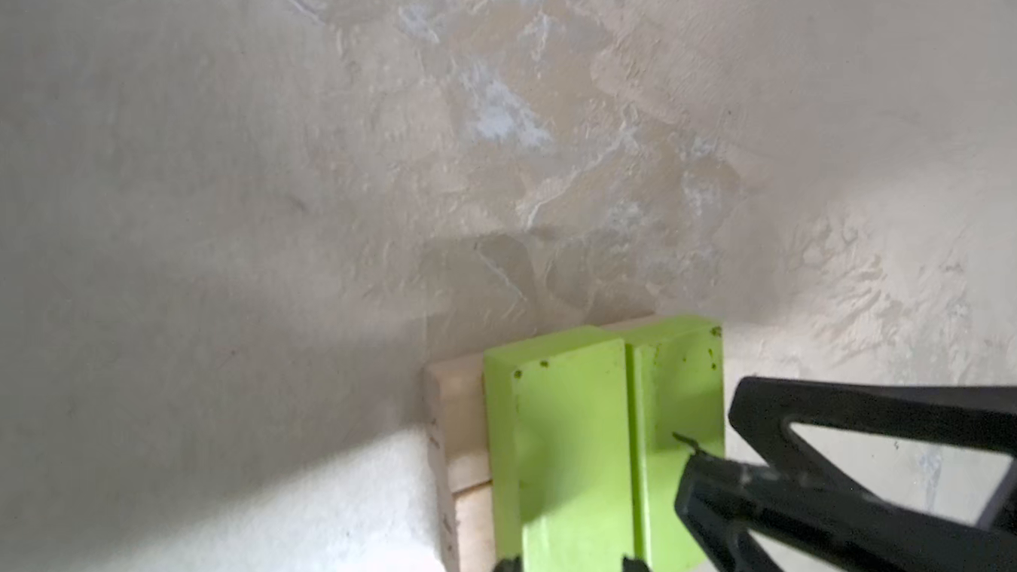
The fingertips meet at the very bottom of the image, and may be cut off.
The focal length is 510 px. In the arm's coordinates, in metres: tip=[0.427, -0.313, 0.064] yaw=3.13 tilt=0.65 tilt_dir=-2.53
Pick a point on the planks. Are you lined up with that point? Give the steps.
Planks: at (454, 442)
Where the gripper would land if lowered straight down: (530, 504)
Error right in the picture: about -0.011 m
Error up in the picture: about 0.010 m
Picture right, in the arm's axes = (cos(yaw), sin(yaw)) = (cos(3.13), sin(3.13)) = (-1.000, 0.012)
Picture up, in the arm's axes = (-sin(yaw), cos(yaw)) = (-0.012, -1.000)
Move = error right * picture right + error up * picture up = -0.011 * (-1.000, 0.012) + 0.010 * (-0.012, -1.000) = (0.011, -0.010) m
Goal = tip + move = (0.427, -0.313) + (0.011, -0.010) = (0.438, -0.323) m
Distance to move = sqrt(0.011^2 + (-0.010)^2) = 0.015 m
Lined up (within 0.02 m)? 0.015 < 0.02, so yes
